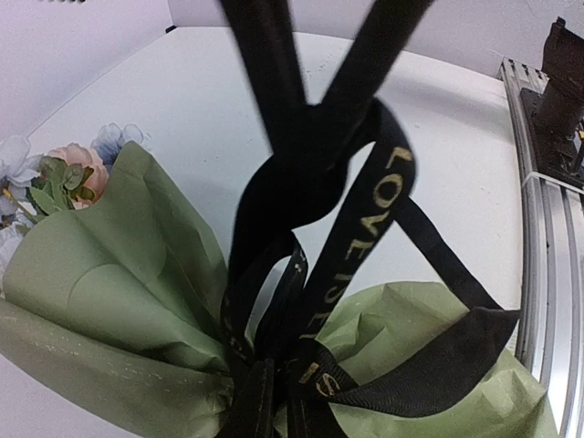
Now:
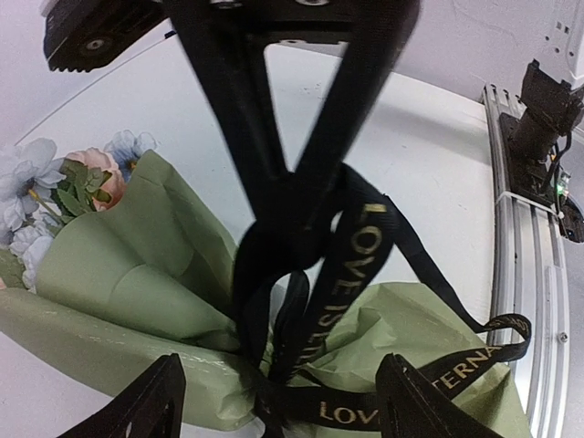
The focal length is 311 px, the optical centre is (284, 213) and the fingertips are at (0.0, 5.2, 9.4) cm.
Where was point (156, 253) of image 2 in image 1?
[129, 252]
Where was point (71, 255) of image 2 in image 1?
[36, 255]
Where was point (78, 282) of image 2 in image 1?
[39, 284]
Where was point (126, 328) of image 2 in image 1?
[84, 336]
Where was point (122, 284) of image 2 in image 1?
[82, 284]
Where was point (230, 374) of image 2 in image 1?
[196, 395]
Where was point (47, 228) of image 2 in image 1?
[18, 228]
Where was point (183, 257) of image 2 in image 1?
[159, 257]
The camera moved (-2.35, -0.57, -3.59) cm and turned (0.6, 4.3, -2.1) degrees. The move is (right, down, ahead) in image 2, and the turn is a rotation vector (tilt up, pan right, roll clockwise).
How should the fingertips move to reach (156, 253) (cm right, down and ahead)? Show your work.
Match in image 1: (129, 252)
Lens distortion: too large to triangulate
Depth ≈ 23.2 cm
Right of the camera ≈ -10.2 cm
Down from the camera ≈ 3.2 cm
Offset = (right, down, depth) − fingertips = (-10.2, 3.2, 23.2) − (0.0, 5.2, 9.4) = (-10.2, -2.0, 13.8) cm
If I closed now, would that point be between the fingertips? no
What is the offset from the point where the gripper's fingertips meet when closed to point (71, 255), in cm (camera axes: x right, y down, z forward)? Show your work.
Match in image 1: (36, 255)
Lens distortion: too large to triangulate
Depth ≈ 17.2 cm
Right of the camera ≈ -14.1 cm
Down from the camera ≈ 2.8 cm
Offset = (right, down, depth) − fingertips = (-14.1, 2.8, 17.2) − (0.0, 5.2, 9.4) = (-14.1, -2.4, 7.8) cm
If I closed now, would that point be between the fingertips? no
